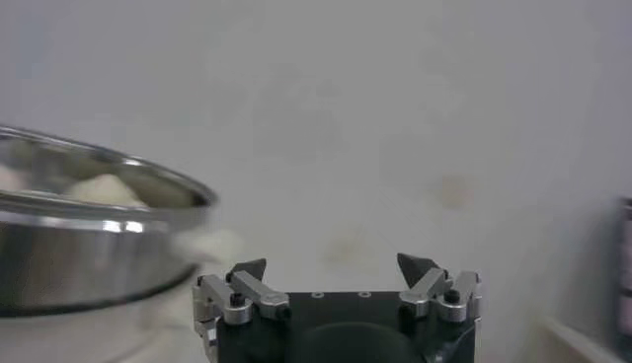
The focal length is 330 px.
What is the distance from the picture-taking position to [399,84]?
0.618 metres

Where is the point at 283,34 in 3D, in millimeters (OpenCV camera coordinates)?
(-67, -295, 622)

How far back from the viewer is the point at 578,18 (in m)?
0.596

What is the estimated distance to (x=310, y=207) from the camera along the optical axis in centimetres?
63.0

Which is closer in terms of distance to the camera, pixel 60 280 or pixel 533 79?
pixel 60 280

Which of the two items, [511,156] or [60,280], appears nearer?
[60,280]

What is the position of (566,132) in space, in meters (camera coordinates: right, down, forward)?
(0.464, -0.103, 0.602)

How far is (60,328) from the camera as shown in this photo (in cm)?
21.1

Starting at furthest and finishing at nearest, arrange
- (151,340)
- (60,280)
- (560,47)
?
(560,47)
(151,340)
(60,280)

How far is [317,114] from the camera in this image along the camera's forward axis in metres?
0.626

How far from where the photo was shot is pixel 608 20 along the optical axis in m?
0.594

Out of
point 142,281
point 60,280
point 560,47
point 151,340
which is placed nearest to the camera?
point 60,280

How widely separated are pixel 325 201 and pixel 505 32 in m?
0.464

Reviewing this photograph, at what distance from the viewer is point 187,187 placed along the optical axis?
412mm

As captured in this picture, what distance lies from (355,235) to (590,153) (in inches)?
18.22

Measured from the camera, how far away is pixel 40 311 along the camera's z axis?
20.0cm

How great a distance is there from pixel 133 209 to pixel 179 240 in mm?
49

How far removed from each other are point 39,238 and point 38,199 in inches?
0.92

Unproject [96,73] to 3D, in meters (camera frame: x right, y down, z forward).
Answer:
(-0.432, -0.221, 0.625)

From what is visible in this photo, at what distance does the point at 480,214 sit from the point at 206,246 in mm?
524

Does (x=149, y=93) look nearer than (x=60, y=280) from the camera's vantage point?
No

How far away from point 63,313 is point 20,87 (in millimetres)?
655

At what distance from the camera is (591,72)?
59.8 centimetres
